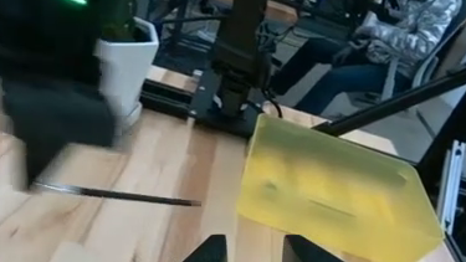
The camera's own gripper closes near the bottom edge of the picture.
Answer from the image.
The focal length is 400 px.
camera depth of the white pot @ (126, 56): 49.9 centimetres.
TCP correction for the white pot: 13.3 centimetres to the left, 3.4 centimetres up.
